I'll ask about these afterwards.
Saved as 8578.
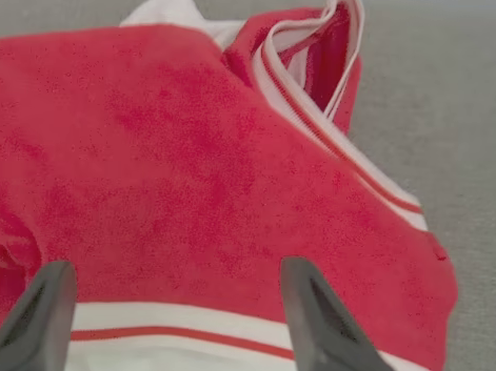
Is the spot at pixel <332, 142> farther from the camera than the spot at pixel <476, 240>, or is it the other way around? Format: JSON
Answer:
{"value": "spot at pixel <476, 240>"}
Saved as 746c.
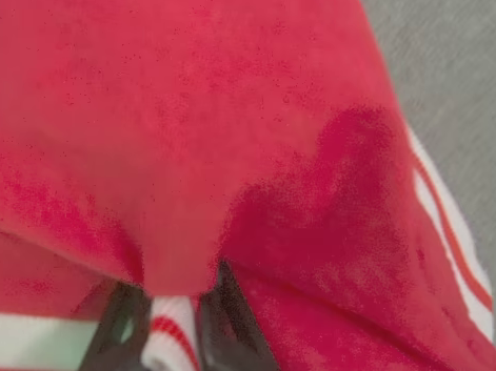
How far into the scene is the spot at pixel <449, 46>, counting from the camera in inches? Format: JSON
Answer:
{"value_in": 8.0}
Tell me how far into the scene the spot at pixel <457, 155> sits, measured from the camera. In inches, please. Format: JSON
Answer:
{"value_in": 7.7}
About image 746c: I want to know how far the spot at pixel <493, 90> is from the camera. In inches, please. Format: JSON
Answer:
{"value_in": 8.1}
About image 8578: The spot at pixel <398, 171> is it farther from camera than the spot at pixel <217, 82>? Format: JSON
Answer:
{"value": true}
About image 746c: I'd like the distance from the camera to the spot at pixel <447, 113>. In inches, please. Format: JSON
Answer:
{"value_in": 7.8}
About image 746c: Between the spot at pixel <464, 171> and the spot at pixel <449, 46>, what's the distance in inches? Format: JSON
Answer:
{"value_in": 1.9}
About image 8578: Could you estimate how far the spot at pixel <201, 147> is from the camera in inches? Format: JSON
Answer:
{"value_in": 7.9}
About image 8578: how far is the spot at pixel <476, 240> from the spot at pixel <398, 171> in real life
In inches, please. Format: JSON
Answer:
{"value_in": 1.8}
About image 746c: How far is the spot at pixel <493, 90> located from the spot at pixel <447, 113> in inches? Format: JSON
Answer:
{"value_in": 0.9}
